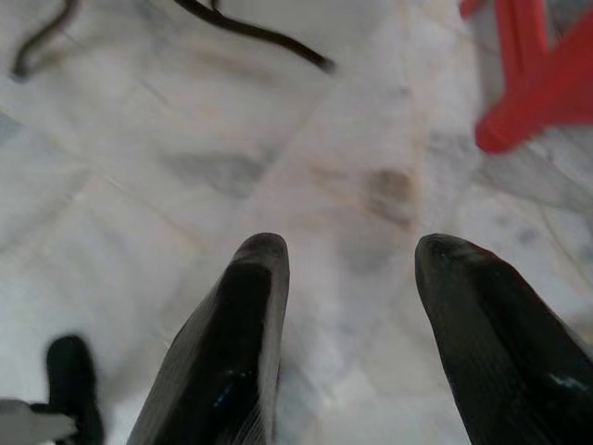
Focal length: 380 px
> Which one is deeper in the image, the point at column 246, row 248 or the point at column 66, row 230? Tell me briefly.
The point at column 66, row 230 sits farther back.
> How far back from the lens is the point at column 334, row 369? No need to be exact. Tell me briefly.
I'd estimate 64 centimetres.
> Please tell me the depth of the point at column 102, row 294 as seen from the camera. No need to be exact. Tell me briefly.
The point at column 102, row 294 sits about 66 centimetres away.
> Depth estimate for the point at column 144, row 303, please. No need to be exact. Tell me briefly.
Depth: 66 centimetres.
> Estimate depth: the point at column 31, row 281. No need to be exact. Tell me briefly.
Estimated at 67 centimetres.
